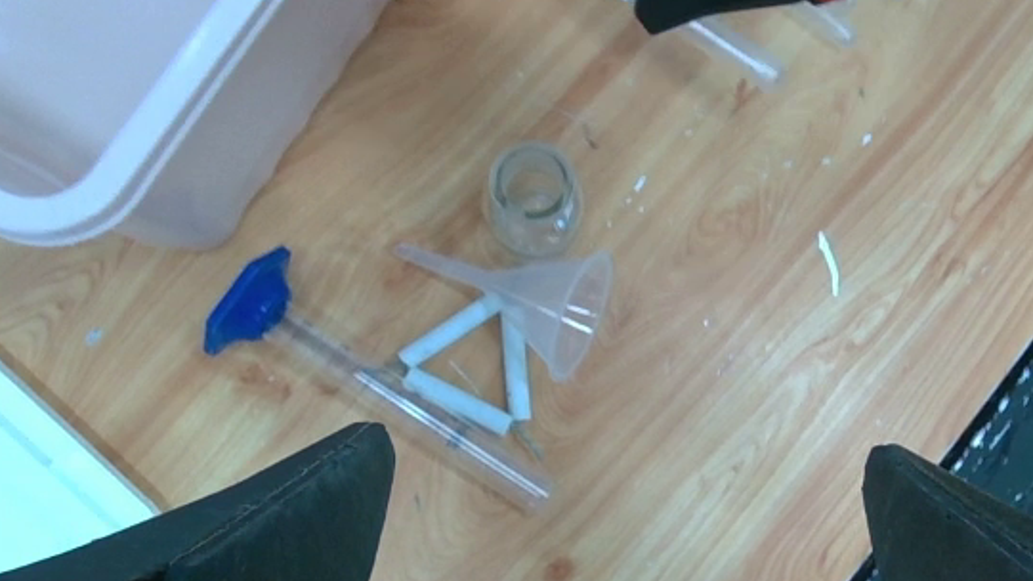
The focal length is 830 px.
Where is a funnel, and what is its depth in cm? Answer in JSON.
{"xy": [554, 291], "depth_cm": 38.5}
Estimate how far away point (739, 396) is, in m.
0.417
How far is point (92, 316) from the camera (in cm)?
38.7
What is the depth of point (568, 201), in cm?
33.9
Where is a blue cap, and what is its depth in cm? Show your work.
Position in the image: (251, 308)
Edges: (205, 351), (285, 271)
Apparent size = √((285 - 205)² + (351 - 271)²) = 113 px
Real size ≈ 4.8 cm
Depth = focal length · real size / apparent size = 830 · 4.8 / 113 = 35.3 cm
